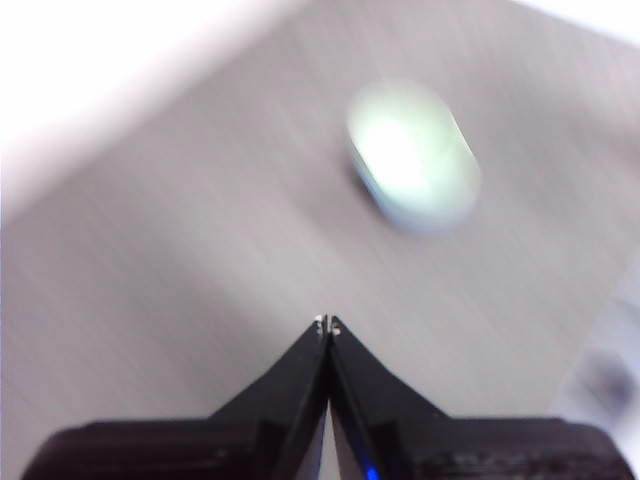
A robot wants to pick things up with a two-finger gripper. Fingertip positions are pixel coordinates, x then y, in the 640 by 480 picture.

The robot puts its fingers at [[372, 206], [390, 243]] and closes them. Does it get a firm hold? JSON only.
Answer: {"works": false, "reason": "slips"}

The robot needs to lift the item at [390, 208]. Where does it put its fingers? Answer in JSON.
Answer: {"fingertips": [[409, 192], [430, 235]]}

